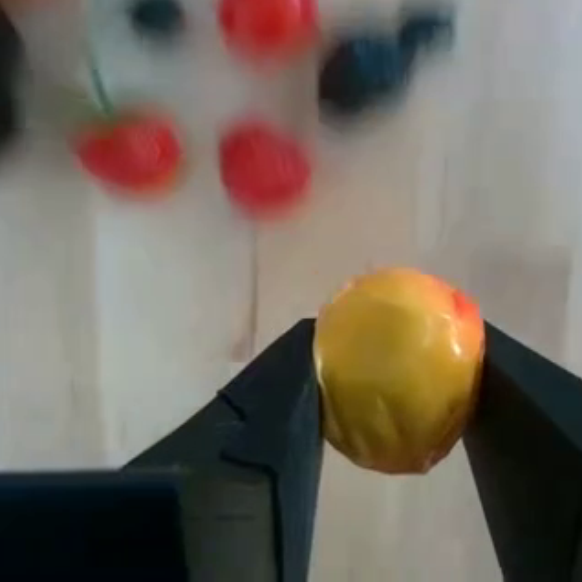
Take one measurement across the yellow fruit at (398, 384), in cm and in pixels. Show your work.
Real span ≈ 3.1 cm
Endpoints: (398, 269), (398, 473)
Apparent span = 473 - 269 = 204 px
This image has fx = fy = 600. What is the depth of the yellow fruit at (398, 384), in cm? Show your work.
Distance = focal length · real span / apparent span = 600 · 3.1 / 204 = 9.1 cm
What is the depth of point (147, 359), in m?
0.17
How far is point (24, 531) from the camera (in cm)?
3.6
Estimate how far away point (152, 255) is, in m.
0.17
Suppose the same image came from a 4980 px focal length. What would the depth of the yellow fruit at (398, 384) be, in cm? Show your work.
Distance = focal length · real span / apparent span = 4980 · 3.1 / 204 = 75.7 cm
